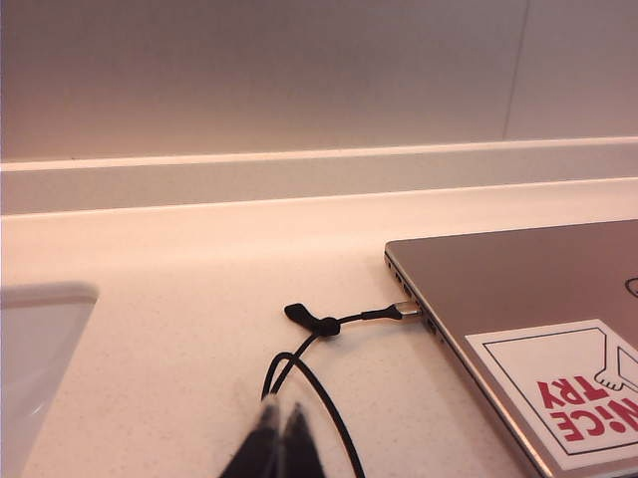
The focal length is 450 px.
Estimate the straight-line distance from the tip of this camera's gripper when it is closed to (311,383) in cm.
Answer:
17.1

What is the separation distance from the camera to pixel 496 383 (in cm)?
23.5

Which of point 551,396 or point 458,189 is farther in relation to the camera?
point 458,189

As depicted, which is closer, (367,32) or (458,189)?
(367,32)

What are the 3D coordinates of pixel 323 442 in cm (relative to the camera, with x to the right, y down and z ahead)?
(-0.2, 10.1, 22.6)

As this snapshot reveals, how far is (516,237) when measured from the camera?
0.392 m

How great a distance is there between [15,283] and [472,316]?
346 millimetres

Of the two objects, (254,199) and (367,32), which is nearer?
(367,32)

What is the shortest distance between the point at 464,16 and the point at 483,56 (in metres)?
0.051

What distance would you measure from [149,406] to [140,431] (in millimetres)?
16

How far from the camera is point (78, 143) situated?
468 millimetres

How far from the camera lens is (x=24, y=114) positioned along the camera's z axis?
44.6 cm

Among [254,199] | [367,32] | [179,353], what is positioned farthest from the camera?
[254,199]

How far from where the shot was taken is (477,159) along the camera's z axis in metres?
0.553

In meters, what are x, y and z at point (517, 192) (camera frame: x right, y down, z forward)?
(0.232, -0.058, 0.553)

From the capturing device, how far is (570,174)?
1.933 ft

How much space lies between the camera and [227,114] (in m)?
0.483

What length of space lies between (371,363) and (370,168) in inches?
11.78

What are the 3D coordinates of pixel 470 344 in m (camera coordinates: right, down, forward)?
(0.082, 0.060, 0.263)

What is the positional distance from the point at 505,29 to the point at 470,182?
0.174 metres

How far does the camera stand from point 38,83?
17.16 inches

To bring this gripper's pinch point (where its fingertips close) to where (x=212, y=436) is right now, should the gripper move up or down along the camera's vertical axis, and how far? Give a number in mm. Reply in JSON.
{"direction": "down", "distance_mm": 61}

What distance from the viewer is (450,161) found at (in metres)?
0.547

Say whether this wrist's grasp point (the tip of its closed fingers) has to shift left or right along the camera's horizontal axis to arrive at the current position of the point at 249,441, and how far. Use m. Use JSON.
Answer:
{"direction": "left", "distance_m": 0.029}

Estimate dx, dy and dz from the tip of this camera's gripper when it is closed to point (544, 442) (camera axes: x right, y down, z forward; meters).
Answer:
(0.106, 0.052, 0.107)

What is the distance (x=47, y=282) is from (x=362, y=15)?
0.384 m

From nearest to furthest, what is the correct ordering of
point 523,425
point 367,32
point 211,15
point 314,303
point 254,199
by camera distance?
point 523,425 → point 314,303 → point 211,15 → point 367,32 → point 254,199
